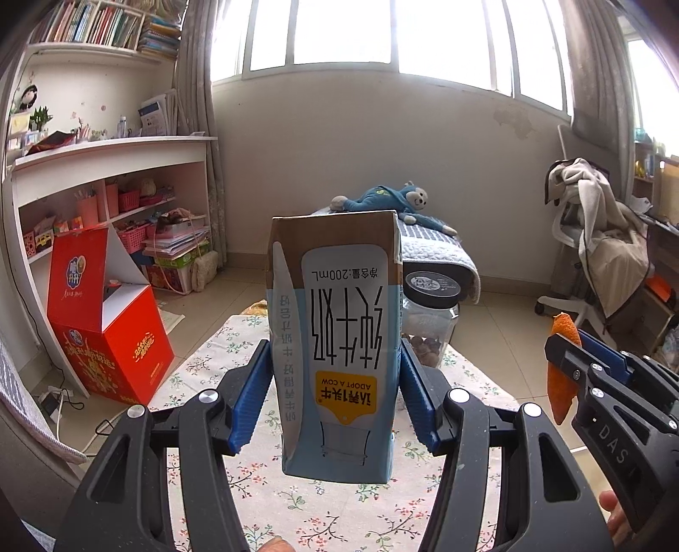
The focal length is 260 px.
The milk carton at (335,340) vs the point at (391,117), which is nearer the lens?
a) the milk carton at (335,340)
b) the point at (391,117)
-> a)
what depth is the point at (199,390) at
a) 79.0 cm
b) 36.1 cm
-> b)
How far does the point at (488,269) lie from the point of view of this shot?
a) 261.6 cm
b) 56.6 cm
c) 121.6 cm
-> c)
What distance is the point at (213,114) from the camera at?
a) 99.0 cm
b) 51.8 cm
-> a)
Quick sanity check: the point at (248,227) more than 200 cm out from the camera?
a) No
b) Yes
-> a)
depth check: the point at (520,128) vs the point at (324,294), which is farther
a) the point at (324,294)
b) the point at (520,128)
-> b)
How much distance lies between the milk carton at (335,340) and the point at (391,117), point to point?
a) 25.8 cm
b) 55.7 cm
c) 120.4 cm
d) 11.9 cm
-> c)
